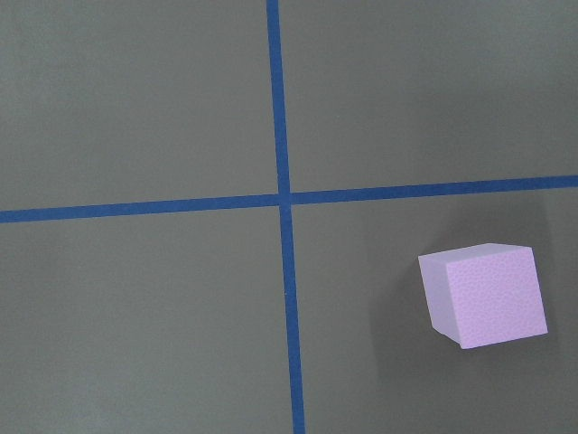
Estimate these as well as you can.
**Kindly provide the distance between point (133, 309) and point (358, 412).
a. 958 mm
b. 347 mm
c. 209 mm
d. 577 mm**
c. 209 mm

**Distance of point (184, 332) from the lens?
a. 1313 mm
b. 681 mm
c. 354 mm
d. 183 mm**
c. 354 mm

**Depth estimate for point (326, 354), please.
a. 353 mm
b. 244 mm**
a. 353 mm

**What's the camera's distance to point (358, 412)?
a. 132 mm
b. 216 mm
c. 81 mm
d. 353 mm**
d. 353 mm

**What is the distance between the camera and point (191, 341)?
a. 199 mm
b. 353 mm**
b. 353 mm

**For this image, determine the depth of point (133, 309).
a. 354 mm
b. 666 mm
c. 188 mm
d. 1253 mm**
a. 354 mm

